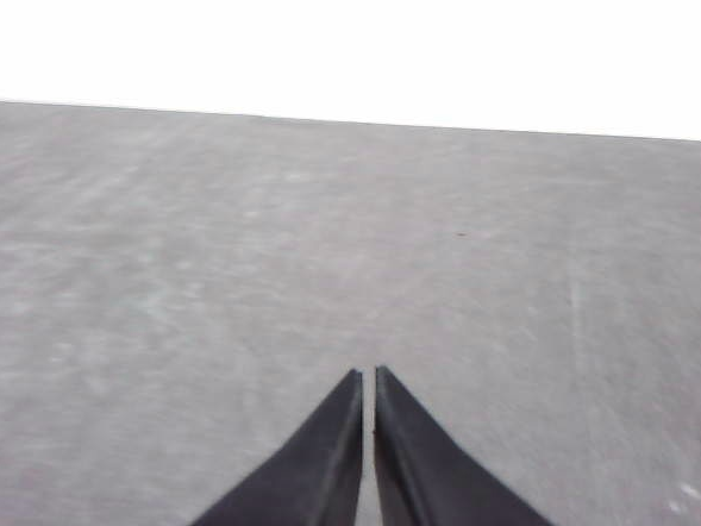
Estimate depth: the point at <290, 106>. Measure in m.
0.714 m.
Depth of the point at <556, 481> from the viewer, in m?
0.257 m.
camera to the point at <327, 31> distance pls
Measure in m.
0.656 m.
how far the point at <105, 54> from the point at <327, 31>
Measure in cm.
29.5 cm.
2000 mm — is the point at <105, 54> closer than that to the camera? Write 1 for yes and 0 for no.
1
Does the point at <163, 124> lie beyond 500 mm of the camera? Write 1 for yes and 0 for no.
1
